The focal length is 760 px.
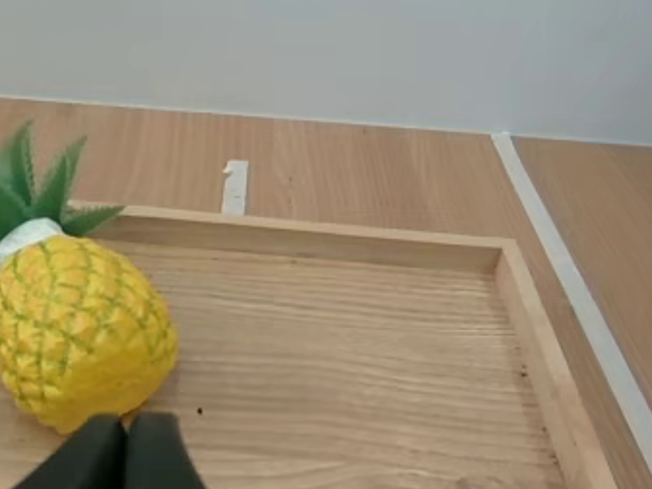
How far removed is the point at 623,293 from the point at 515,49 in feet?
0.557

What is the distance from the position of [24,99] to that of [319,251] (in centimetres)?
24.3

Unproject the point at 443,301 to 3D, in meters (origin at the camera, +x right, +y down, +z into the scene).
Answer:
(0.050, 0.025, 0.339)

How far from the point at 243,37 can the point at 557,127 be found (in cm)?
20.7

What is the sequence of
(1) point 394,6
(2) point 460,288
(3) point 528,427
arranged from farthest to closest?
(1) point 394,6, (2) point 460,288, (3) point 528,427

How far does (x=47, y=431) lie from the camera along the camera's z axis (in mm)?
251

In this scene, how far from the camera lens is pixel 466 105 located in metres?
0.487

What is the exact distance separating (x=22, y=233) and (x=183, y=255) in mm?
94

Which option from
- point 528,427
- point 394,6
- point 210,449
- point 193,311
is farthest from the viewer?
point 394,6

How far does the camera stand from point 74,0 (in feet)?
1.417

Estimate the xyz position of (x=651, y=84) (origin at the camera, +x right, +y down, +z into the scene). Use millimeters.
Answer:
(196, -98, 487)

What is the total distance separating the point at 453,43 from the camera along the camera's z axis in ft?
1.519

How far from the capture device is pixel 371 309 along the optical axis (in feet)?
1.080

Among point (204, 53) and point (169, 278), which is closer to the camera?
point (169, 278)

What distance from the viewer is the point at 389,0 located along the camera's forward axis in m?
0.445

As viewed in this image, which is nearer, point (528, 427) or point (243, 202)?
point (528, 427)

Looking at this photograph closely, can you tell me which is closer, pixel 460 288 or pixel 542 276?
pixel 460 288

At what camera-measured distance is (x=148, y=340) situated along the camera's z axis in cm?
23.4

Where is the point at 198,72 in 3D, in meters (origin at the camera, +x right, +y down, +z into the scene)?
(-0.080, -0.107, 0.464)

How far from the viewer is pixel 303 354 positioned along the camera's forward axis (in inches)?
11.85

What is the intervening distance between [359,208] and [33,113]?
0.214 meters

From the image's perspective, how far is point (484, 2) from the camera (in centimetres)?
45.0

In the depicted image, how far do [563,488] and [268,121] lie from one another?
0.949 ft
